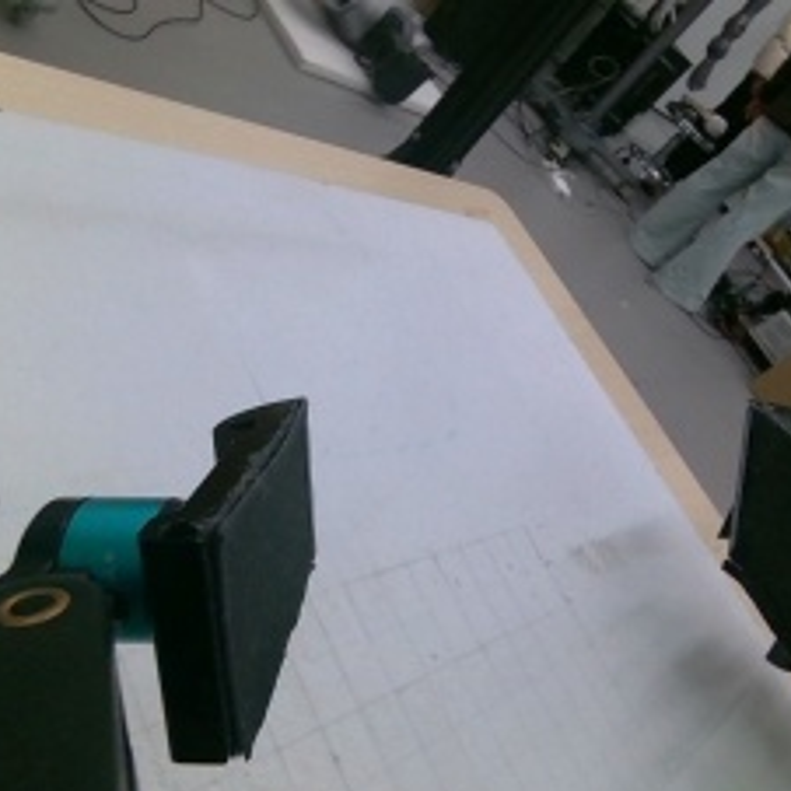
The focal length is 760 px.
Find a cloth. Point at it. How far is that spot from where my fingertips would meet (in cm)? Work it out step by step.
Where the fingertips would meet: at (516, 470), depth ≈ 11.4 cm
Cloth: at (747, 176), depth ≈ 296.5 cm
Forward = object depth - fingertip depth = 296.5 - 11.4 = 285.1 cm
Right of the fingertips ≈ 114.6 cm
Down from the fingertips ≈ -96.2 cm
Distance = √(forward² + right² + down²) = √(285.1² + 114.6² + (-96.2)²) = 322.0 cm
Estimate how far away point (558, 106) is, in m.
3.53
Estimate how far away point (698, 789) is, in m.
0.39
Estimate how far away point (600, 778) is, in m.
0.35
